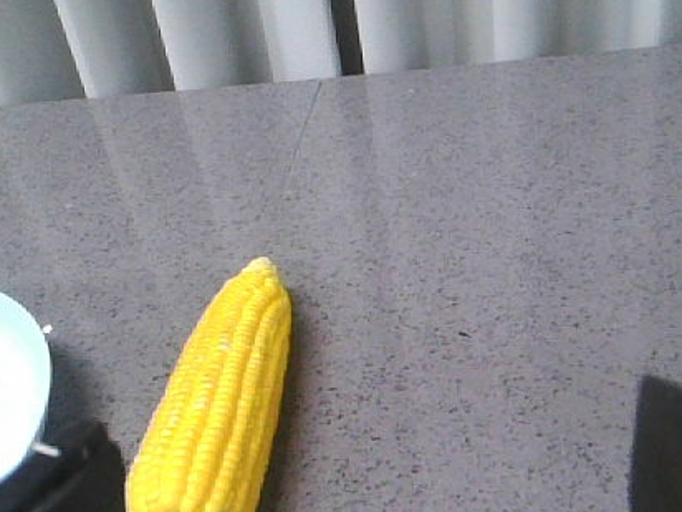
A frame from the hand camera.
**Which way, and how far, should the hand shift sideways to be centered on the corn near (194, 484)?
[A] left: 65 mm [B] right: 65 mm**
A

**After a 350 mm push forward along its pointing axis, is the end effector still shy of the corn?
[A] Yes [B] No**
B

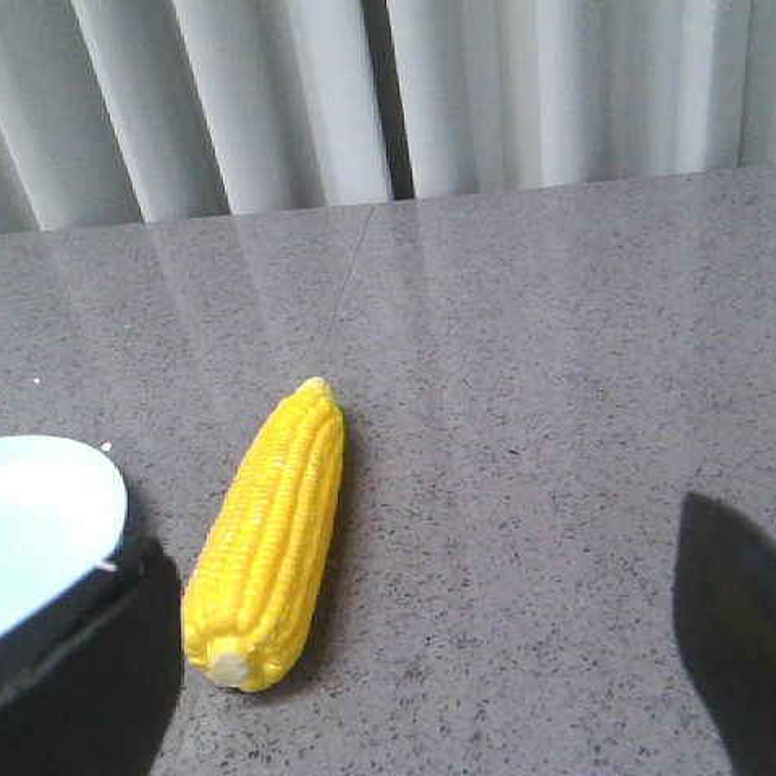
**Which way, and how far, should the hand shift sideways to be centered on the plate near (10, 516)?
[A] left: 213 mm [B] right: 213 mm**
A

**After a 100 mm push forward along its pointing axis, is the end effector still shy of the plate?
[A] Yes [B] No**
A

